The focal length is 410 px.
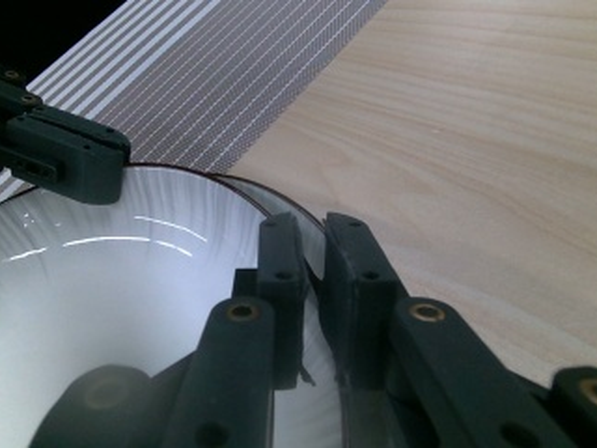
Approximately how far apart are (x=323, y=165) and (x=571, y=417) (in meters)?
0.147

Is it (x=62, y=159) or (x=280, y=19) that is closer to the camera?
(x=62, y=159)

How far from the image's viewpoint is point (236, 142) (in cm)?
21.8

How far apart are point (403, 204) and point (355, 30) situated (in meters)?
0.132

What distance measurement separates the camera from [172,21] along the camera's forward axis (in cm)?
33.9

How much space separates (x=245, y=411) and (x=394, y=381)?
34 millimetres

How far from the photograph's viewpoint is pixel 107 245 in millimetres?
164

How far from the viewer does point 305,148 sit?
19.9 cm

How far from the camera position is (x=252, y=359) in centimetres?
5.8

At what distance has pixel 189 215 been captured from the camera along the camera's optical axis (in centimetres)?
15.4

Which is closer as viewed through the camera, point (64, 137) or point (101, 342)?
point (64, 137)

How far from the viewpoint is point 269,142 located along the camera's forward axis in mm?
210

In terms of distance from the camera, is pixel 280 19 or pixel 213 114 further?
pixel 280 19

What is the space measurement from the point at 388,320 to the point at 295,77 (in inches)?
7.40

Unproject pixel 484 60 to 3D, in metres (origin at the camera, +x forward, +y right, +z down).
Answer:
(0.194, 0.086, -0.076)

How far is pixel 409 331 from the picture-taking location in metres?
0.065

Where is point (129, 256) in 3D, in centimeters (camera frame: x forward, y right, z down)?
(16.4, -7.0, 1.4)
